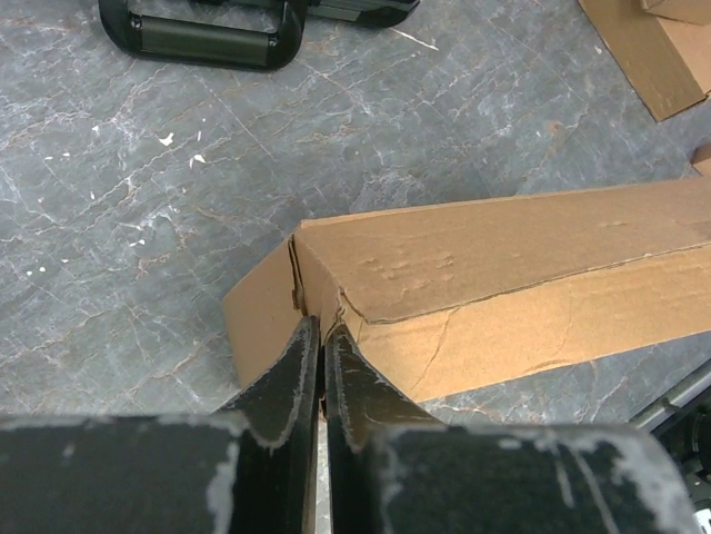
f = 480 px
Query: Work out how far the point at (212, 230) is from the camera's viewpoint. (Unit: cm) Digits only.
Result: 32.8
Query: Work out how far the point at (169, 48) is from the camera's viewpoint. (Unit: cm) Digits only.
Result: 32.8
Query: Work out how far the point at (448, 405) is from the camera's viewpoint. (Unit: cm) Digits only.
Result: 36.7
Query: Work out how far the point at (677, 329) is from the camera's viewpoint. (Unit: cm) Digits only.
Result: 22.1
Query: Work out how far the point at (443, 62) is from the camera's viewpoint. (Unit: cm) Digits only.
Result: 43.6
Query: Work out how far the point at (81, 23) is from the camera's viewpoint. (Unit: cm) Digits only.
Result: 32.4
